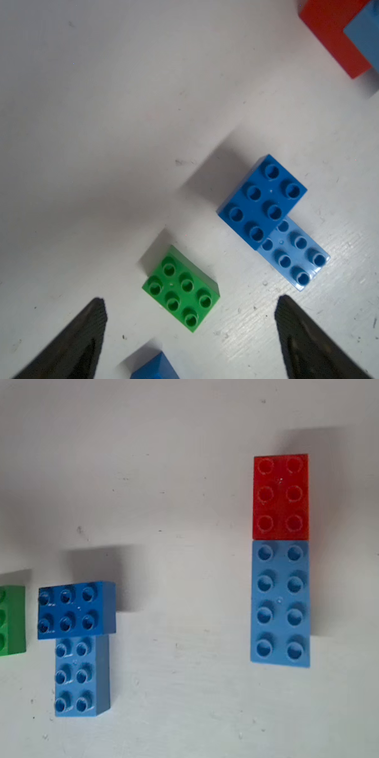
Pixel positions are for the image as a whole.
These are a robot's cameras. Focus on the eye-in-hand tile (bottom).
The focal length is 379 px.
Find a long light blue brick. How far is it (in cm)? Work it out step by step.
Location: (279, 604)
Endpoints: (251, 603), (310, 604)
Apparent size = √((310 - 251)² + (604 - 603)²) = 59 px
Actual size ≈ 3.1 cm
Distance from the camera = focal length × actual size / apparent size = 379 × 3.1 / 59 = 19.9 cm
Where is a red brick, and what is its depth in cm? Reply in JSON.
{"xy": [279, 496], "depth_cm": 22.1}
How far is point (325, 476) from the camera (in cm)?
25.4
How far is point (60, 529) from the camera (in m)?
0.31
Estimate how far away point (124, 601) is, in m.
0.28
